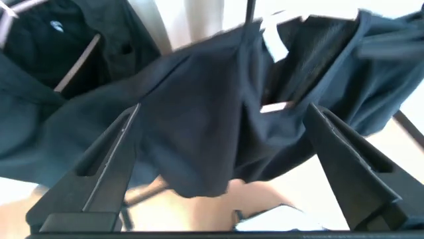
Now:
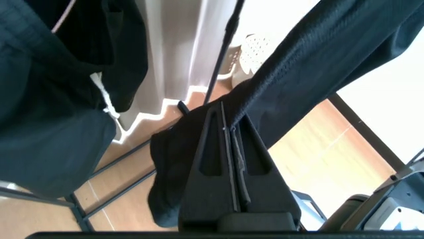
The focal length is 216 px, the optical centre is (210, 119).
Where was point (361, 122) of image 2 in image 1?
out of view
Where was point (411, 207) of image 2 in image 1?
out of view
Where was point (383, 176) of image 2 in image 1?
out of view
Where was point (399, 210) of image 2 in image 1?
out of view
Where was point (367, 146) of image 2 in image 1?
out of view
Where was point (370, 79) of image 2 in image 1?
out of view
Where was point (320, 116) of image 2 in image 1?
[389, 148]
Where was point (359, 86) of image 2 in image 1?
out of view
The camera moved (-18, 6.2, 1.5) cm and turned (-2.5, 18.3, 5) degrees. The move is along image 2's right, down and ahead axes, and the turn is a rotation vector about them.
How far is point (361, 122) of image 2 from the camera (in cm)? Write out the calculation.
Match in image 1: out of view, so can't triangulate
Depth by eye ≈ 157.4 cm
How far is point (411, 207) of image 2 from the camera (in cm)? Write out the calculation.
Match in image 1: out of view, so can't triangulate
Depth by eye ≈ 41.1 cm
